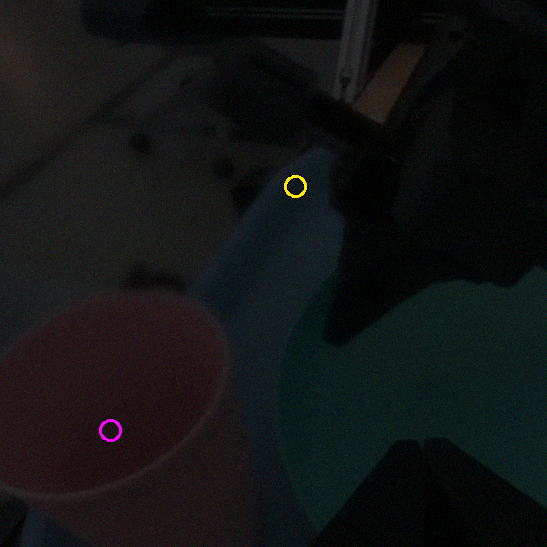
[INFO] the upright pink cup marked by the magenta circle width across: 9.8 centimetres
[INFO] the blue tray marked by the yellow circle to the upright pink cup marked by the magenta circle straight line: 22.9 centimetres
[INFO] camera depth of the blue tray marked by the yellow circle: 41.3 centimetres
